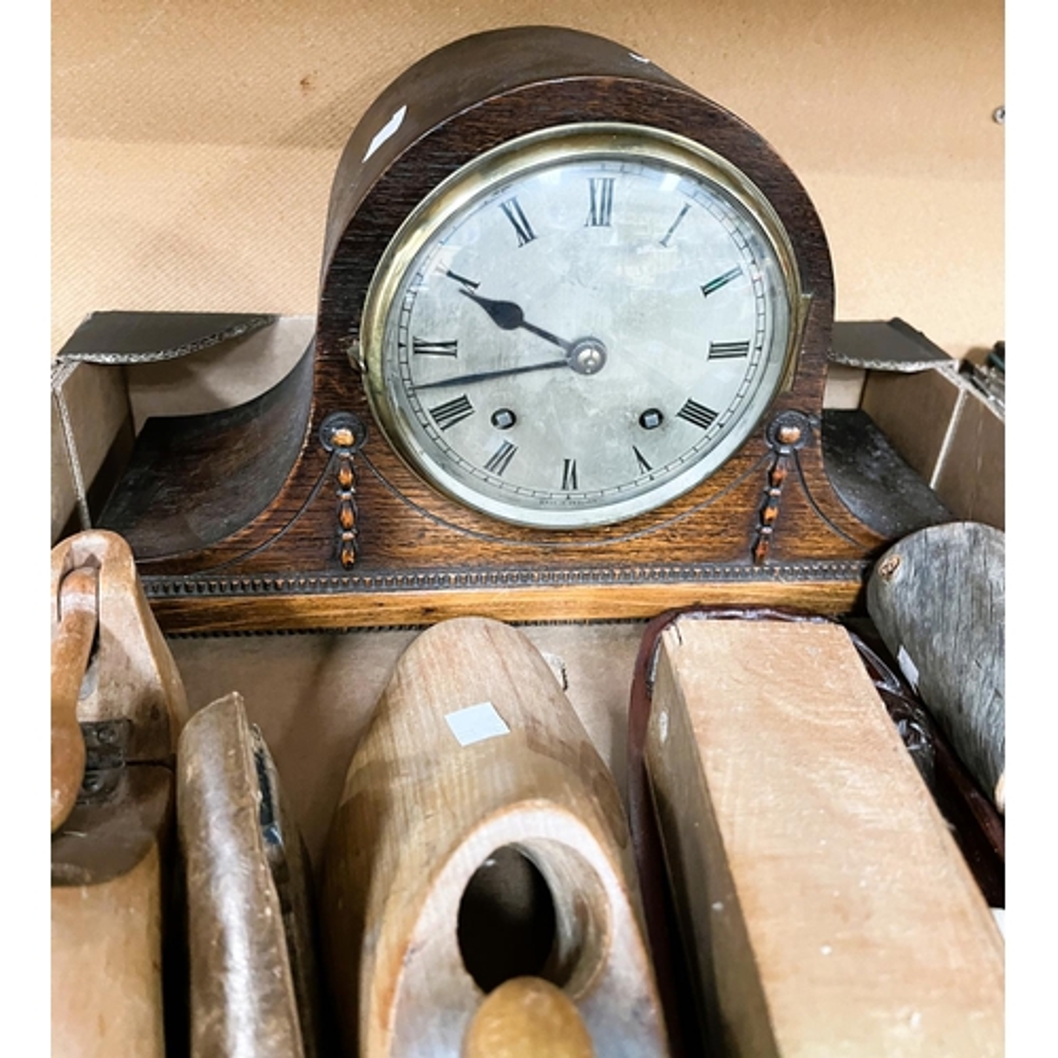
To fit around the arched clock case at pixel 523,371, the fingers should spread 272 millimeters.
Measured across, the silvered clock dial comes to 154 millimeters.
